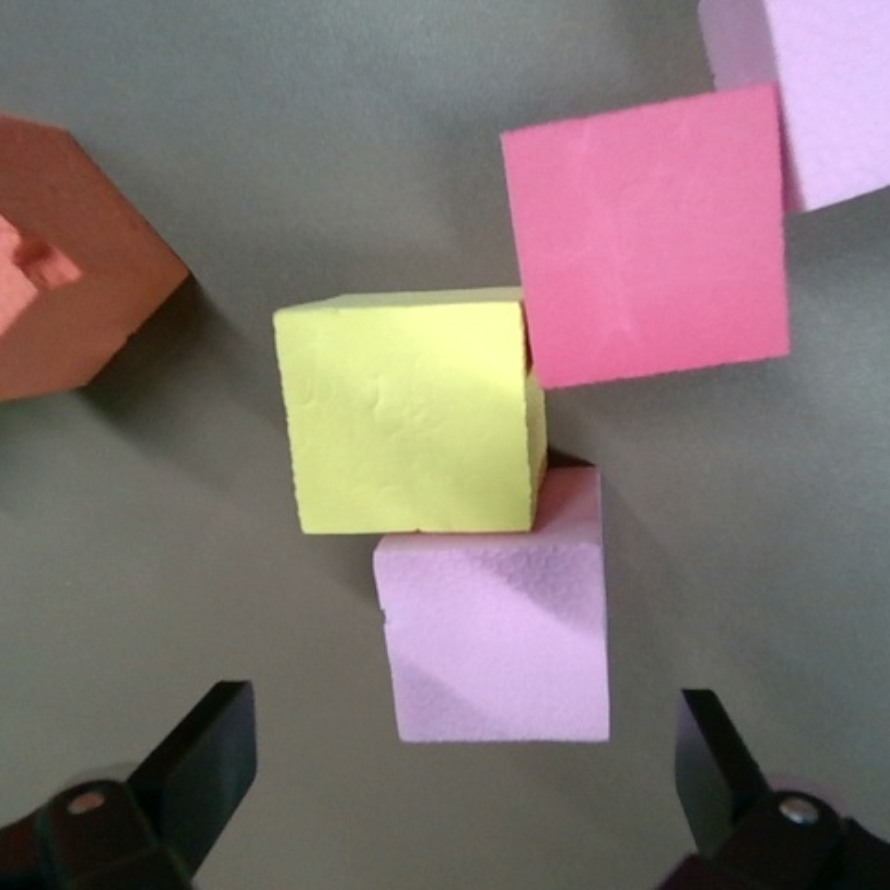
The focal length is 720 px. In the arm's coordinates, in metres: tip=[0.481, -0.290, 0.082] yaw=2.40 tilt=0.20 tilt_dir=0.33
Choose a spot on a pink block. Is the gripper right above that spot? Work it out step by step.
Pink block: pixel (497, 631)
Going straight down, the gripper lands at: (483, 656)
Error right in the image ≈ 0.004 m
Error up in the image ≈ 0.008 m
Image right, in the arm's axes = (cos(yaw), sin(yaw)) = (cos(2.40), sin(2.40)) = (-0.737, 0.675)
Image up, in the arm's axes = (-sin(yaw), cos(yaw)) = (-0.675, -0.737)
Move = error right × image right + error up × image up = 0.004 × (-0.737, 0.675) + 0.008 × (-0.675, -0.737) = (-0.008, -0.003) m
Goal = tip + move = (0.481, -0.290) + (-0.008, -0.003) = (0.473, -0.293) m
Length of the move = √((-0.008)² + (-0.003)²) = 0.009 m
Lined up (within 0.02 m)? 0.009 < 0.02, so yes
